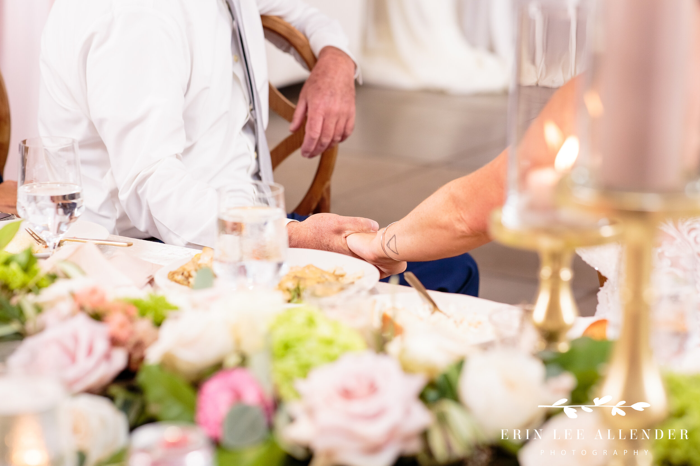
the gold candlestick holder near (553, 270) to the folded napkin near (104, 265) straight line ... 0.59 m
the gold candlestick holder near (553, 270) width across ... 0.11 m
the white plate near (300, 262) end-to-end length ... 0.30 m
